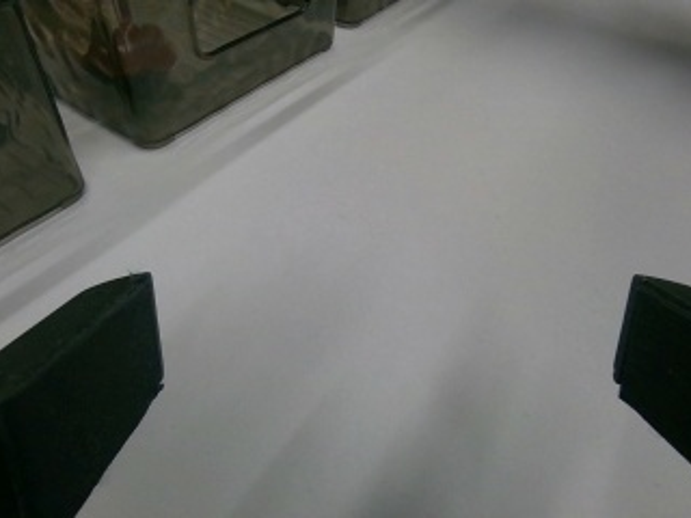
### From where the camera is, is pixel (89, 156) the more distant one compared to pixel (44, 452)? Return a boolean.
true

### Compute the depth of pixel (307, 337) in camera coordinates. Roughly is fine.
16 centimeters

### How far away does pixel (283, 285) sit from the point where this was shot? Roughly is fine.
17 centimeters

